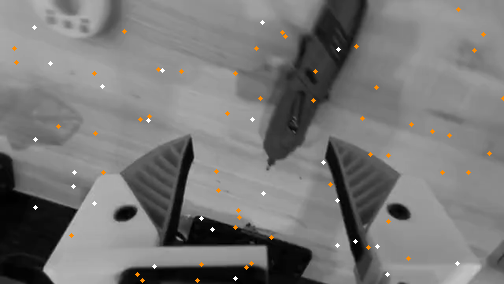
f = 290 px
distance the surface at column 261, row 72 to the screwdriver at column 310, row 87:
2.8in.
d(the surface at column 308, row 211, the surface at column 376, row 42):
9.9in.
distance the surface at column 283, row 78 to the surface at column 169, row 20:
5.9in.
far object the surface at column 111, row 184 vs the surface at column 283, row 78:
The surface at column 283, row 78.
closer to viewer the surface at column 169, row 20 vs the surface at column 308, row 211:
The surface at column 169, row 20.
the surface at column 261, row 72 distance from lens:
13.7in.
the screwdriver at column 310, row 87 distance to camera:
12.1in.
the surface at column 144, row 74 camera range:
14.4in.
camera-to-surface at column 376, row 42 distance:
12.7in.
